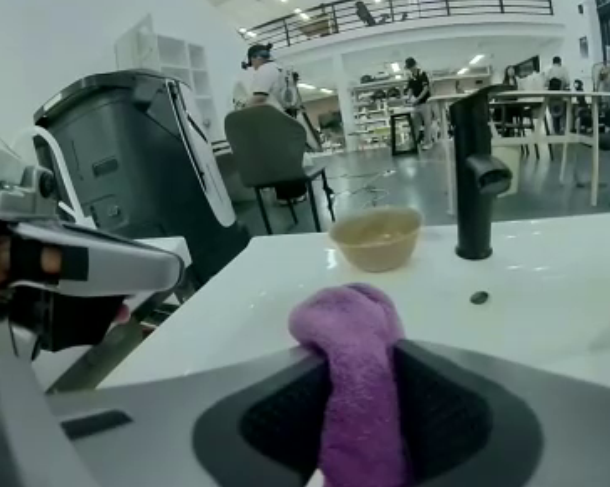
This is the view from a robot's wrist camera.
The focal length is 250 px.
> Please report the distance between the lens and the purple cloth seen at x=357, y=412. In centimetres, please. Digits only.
9
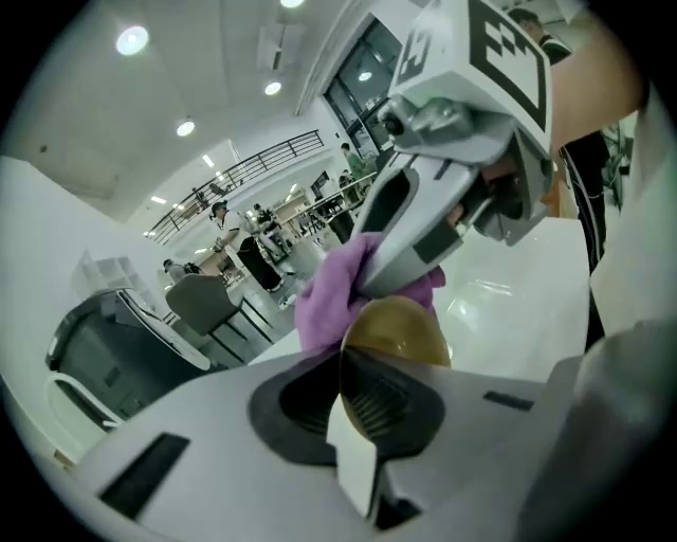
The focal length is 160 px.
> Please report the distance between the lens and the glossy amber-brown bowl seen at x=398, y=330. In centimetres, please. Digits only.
13
